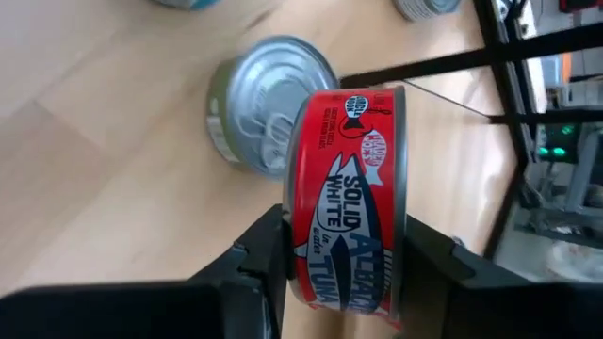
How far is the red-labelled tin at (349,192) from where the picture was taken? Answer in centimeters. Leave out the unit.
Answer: 8.3
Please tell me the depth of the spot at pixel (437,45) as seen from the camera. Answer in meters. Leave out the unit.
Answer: 0.347
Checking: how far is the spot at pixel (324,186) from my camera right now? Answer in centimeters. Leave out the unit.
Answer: 8.5
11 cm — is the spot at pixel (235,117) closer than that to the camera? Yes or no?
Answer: no
